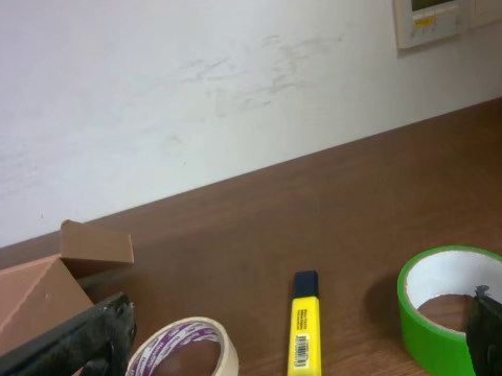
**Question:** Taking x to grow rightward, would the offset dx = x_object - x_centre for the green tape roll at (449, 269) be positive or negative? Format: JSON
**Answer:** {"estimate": "positive"}

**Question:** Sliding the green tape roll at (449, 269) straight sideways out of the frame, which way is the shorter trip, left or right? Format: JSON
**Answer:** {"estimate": "right"}

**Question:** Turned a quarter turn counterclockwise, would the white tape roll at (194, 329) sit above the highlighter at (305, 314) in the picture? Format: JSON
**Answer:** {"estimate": "no"}

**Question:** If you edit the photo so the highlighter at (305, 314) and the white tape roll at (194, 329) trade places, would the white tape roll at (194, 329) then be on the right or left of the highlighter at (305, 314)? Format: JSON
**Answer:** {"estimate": "right"}

